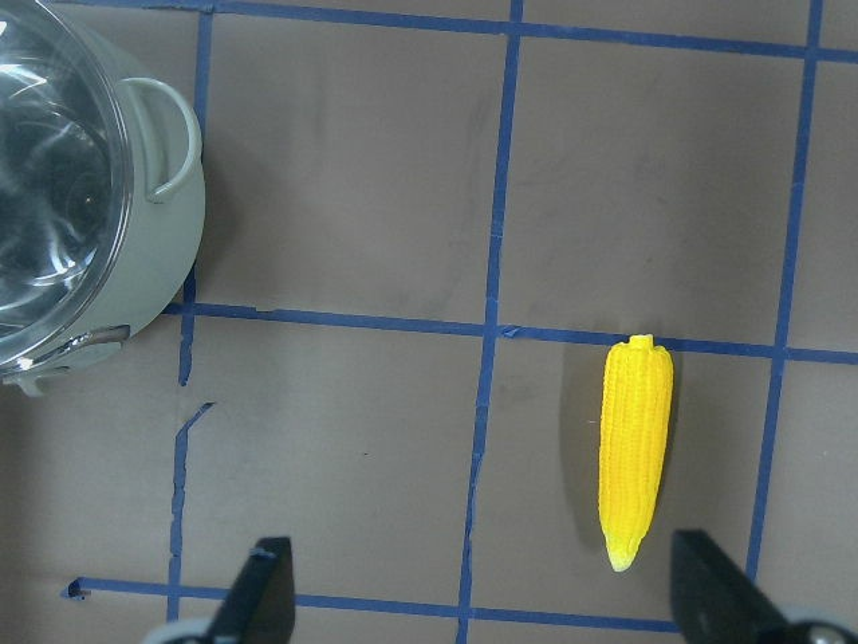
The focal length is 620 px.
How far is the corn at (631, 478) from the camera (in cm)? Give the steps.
Physical span ≈ 18.3 cm
Endpoints: (625, 570), (641, 335)
Span in the image = √((641 − 625)² + (570 − 335)²) = 236 px
Depth = focal length × physical span ÷ span in the image = 620 × 18.3 ÷ 236 = 48.1 cm
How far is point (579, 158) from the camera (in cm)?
48.8
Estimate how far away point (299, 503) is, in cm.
50.9
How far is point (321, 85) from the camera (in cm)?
48.5
